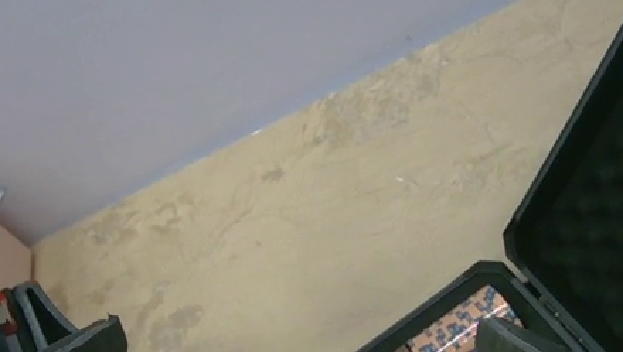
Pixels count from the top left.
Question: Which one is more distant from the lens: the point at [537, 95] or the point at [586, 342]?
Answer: The point at [537, 95].

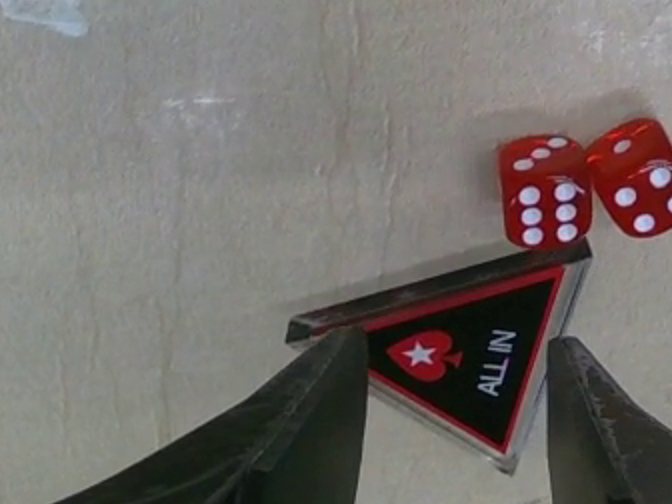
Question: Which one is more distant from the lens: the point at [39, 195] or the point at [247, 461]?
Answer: The point at [39, 195].

